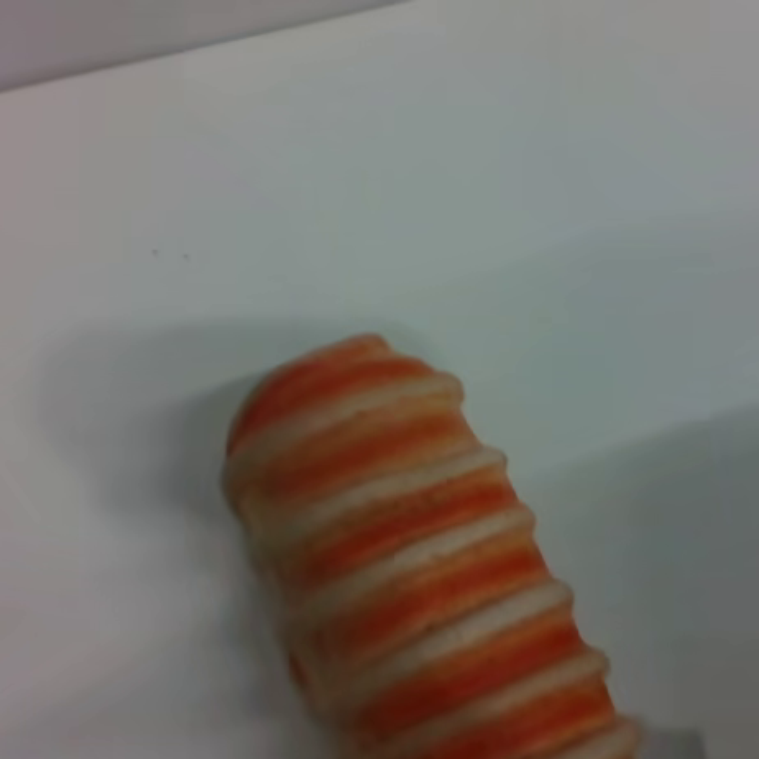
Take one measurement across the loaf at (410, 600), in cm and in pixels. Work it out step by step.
Real size ~ 6.1 cm
Edge pixels: (287, 659), (535, 542)
Size in the image = sqrt((535 - 287)**2 + (659 - 542)**2) = 274 px
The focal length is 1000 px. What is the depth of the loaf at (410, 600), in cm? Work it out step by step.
Distance from the camera = focal length * real size / size in the image = 1000 * 6.1 / 274 = 22.3 cm
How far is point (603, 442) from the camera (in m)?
0.272
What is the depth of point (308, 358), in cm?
23.3
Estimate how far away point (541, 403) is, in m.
0.275
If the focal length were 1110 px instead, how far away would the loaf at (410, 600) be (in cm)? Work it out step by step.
Distance from the camera = focal length * real size / size in the image = 1110 * 6.1 / 274 = 24.7 cm
